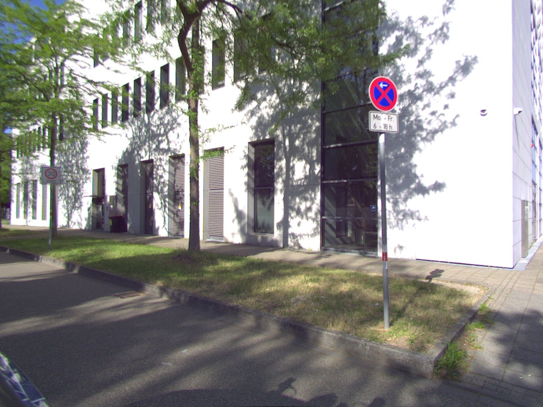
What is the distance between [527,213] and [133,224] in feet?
62.6

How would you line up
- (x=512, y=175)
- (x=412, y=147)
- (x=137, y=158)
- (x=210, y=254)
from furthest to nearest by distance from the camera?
(x=137, y=158)
(x=210, y=254)
(x=412, y=147)
(x=512, y=175)

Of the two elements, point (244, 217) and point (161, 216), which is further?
point (161, 216)

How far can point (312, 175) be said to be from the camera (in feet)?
39.3

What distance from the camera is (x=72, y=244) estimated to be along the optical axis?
44.9ft

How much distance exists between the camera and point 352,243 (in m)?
14.6

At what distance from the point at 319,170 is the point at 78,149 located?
73.1 ft

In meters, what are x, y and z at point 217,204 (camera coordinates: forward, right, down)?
(15.71, -2.50, 0.06)

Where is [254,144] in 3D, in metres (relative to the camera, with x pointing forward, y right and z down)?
(14.40, -0.70, -2.45)

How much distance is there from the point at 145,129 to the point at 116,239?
642 cm

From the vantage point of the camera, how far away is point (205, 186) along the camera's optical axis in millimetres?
16175

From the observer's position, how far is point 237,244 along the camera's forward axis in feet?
46.3

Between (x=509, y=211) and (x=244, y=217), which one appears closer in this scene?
(x=509, y=211)

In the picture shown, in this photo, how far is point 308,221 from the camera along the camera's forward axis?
12.0 m

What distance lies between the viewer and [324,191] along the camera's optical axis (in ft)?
39.3

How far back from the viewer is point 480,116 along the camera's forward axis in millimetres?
8534

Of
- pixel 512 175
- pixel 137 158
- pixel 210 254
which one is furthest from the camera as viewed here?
pixel 137 158

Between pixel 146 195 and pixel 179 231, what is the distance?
3956 mm

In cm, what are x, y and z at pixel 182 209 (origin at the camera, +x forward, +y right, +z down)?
(1766, -462, 32)

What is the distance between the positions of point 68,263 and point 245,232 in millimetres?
6599

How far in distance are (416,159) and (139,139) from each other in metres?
16.2

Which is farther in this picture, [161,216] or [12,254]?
[161,216]

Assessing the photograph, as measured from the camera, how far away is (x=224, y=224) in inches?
592
